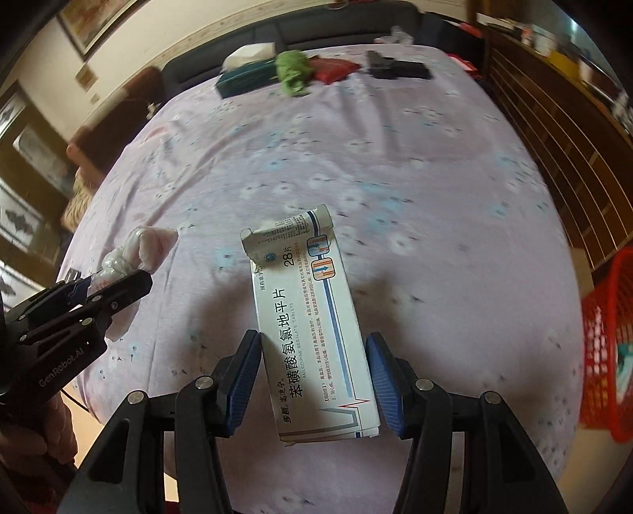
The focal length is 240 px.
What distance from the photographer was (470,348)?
14.1 cm

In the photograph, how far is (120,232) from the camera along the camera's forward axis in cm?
30.1

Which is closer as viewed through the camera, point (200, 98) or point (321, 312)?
point (321, 312)

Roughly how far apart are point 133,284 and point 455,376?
0.223 m

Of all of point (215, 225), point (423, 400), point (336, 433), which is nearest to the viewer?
point (423, 400)

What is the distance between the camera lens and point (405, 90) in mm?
287

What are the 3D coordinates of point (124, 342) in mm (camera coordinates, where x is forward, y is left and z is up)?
(215, 222, -82)

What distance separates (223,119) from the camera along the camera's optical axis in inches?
14.20

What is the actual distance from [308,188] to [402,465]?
0.255m

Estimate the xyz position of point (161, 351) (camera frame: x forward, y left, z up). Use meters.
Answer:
(0.199, 0.149, -0.078)

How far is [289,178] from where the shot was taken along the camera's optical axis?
247 millimetres

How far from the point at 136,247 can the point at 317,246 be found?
0.388ft

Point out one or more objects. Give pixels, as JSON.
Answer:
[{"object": "red mesh basket", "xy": [609, 336]}]

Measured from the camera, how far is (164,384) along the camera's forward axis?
0.183 m

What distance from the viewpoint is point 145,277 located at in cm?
13.4

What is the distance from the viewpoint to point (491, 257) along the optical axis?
0.160 meters

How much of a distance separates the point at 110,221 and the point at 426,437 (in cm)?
52.3

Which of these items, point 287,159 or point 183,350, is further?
point 287,159
